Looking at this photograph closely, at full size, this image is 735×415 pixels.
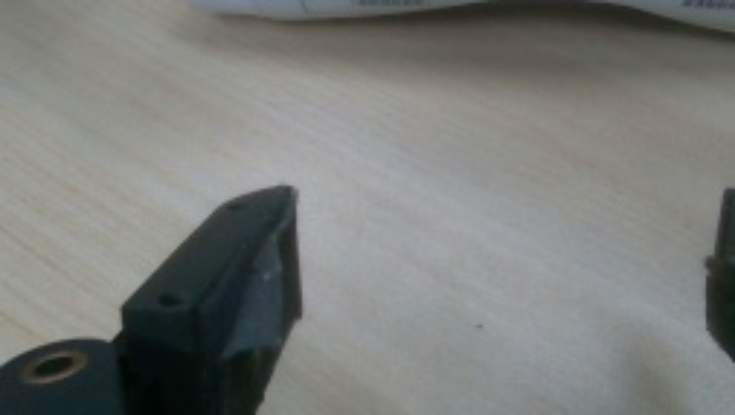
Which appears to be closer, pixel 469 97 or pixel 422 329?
pixel 422 329

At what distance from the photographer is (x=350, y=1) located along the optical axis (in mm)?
148

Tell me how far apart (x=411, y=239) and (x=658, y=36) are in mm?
84

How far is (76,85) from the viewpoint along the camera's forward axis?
16.8 cm

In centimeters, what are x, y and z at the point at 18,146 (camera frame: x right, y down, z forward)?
(-8.2, -1.5, 16.1)

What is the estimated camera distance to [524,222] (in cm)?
13.5

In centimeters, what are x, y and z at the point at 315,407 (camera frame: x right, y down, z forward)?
(-0.9, 3.8, 12.4)

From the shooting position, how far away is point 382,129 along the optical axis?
150mm

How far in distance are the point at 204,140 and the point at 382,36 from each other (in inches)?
2.02

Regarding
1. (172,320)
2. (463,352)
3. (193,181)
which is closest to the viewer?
(172,320)

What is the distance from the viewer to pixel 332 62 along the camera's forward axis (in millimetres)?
161

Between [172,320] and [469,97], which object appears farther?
[469,97]

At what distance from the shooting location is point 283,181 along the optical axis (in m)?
0.15

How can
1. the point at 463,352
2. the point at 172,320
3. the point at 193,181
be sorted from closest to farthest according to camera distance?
the point at 172,320 → the point at 463,352 → the point at 193,181

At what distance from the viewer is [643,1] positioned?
13.2cm

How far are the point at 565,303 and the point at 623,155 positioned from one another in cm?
3.9

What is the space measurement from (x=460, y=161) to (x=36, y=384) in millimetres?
99

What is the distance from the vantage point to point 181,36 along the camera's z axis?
171 millimetres

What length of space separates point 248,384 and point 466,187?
0.08 m

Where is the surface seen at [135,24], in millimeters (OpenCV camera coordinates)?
(-61, -49, 175)

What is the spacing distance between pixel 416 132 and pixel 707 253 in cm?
7.0

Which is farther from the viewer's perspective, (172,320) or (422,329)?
(422,329)

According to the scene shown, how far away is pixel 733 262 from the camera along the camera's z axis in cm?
8.1
